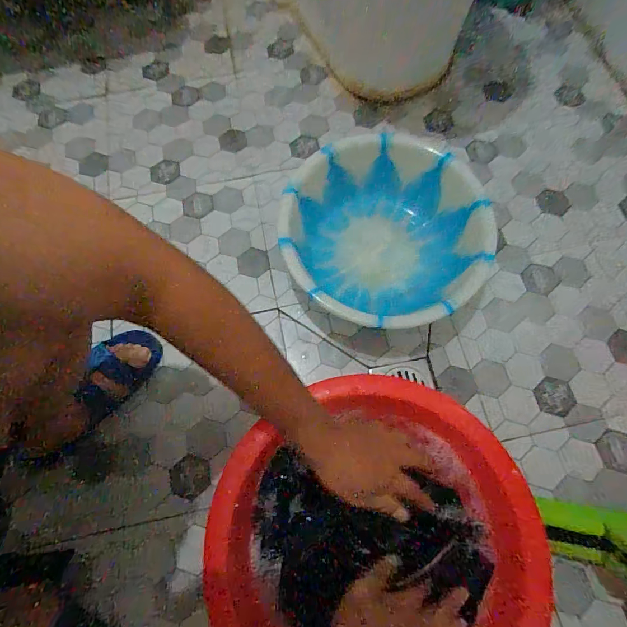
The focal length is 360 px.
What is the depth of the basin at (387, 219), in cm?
62.9
